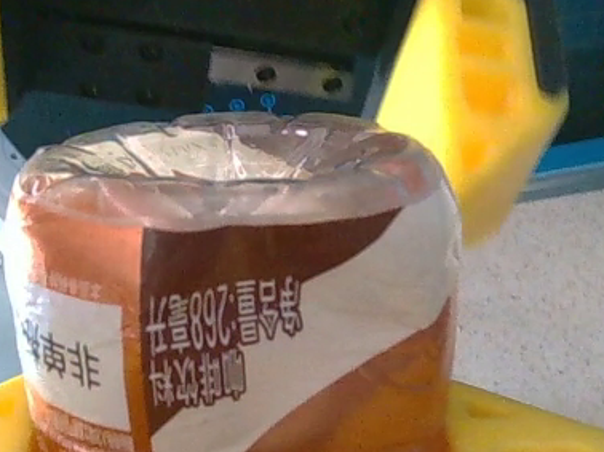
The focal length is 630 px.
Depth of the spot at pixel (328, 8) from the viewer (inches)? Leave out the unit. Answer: 6.2
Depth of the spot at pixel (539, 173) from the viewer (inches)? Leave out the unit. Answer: 31.3
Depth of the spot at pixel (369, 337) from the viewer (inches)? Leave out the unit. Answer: 2.6
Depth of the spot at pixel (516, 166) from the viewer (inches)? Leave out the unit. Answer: 4.5
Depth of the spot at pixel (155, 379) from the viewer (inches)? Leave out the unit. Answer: 2.5
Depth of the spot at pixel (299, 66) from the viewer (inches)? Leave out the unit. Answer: 6.9
